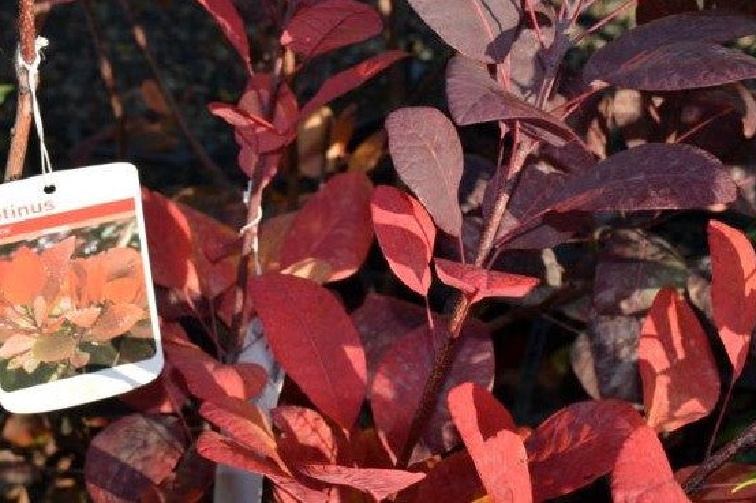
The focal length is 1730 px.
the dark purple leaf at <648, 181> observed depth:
70.6 cm.
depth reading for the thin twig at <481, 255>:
75.5 cm.
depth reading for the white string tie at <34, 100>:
70.6 cm.
